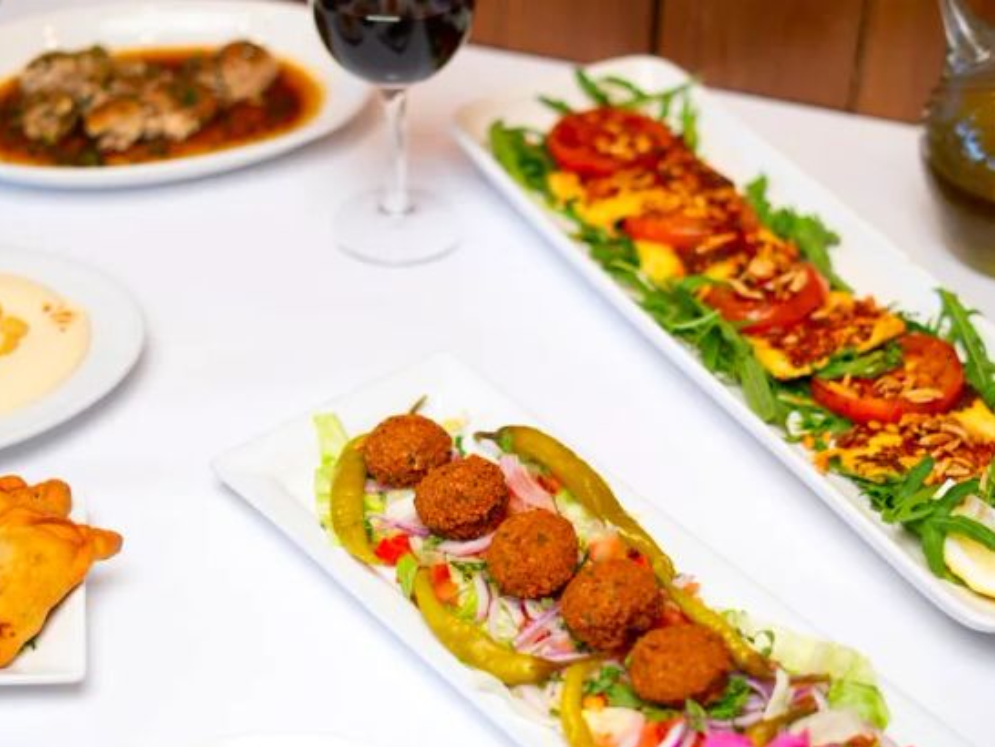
**Check if the grilled halloumi slice at (928, 440) is closer to camera than the falafel ball at (678, 665). Return a boolean.**
False

**Please report the distance between the lens and the pickled green chili pepper at (584, 489).**
101.7 centimetres.

**From this vantage point, how far off is the tomato slice at (899, 385)?**
110.3 centimetres.

**What depth does the camera see the spot at (414, 279) at?**
123.8 centimetres.

**In this picture, how far from the camera is the spot at (871, 354)?**
112.8 centimetres.

